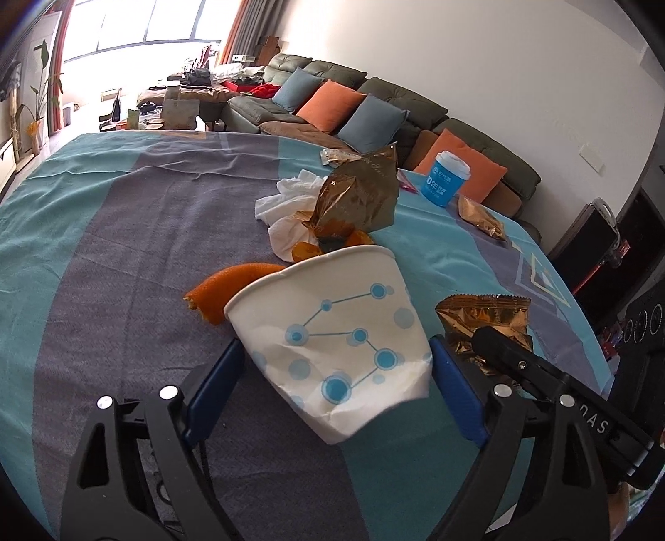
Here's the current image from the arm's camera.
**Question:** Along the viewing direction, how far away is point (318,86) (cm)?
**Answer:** Roughly 168.6 cm.

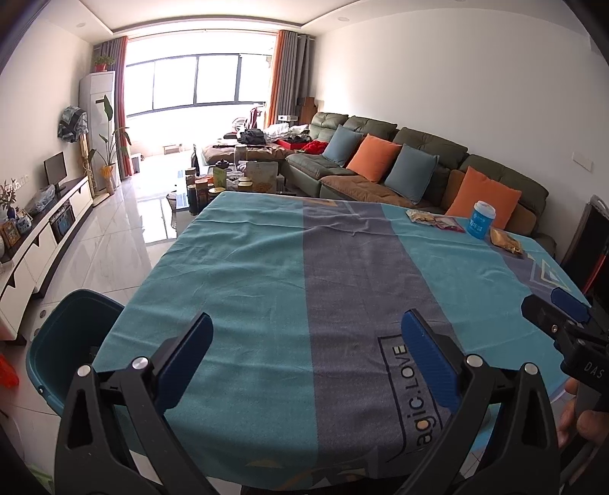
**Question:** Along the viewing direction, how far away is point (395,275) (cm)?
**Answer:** Roughly 30.4 cm.

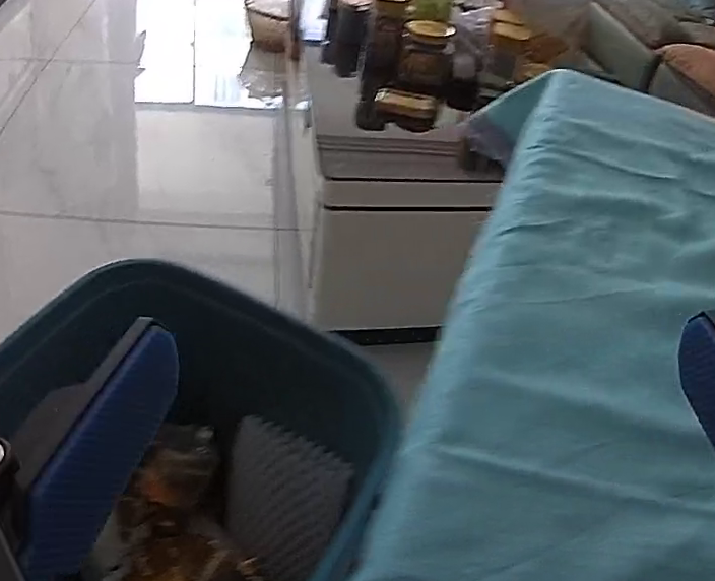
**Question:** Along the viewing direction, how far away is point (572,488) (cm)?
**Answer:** Roughly 21.1 cm.

